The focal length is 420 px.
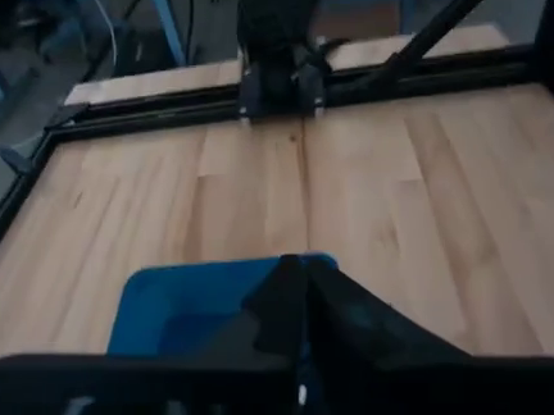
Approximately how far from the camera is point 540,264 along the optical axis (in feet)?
1.285

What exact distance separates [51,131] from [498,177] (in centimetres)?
65.3

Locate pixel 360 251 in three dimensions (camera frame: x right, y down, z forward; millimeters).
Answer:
(87, 46, 432)

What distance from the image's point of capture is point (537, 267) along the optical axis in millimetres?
391

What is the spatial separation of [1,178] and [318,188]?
240.1 cm

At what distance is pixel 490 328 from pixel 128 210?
426 millimetres

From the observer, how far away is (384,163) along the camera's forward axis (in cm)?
52.1

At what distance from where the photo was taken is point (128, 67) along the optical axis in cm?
279.6

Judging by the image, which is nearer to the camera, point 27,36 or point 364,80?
point 364,80

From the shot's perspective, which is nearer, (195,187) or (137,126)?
(195,187)

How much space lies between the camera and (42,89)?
3010mm

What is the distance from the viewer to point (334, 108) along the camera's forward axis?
2.031 ft

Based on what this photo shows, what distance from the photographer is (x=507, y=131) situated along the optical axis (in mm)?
527

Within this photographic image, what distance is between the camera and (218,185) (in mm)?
540

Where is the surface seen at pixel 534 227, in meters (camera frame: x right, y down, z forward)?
(0.260, 0.020, 0.421)

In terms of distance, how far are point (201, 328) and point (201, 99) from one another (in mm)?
403

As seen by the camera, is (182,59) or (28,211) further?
(182,59)

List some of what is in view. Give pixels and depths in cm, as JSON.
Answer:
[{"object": "bin", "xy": [178, 318], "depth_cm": 40.9}]
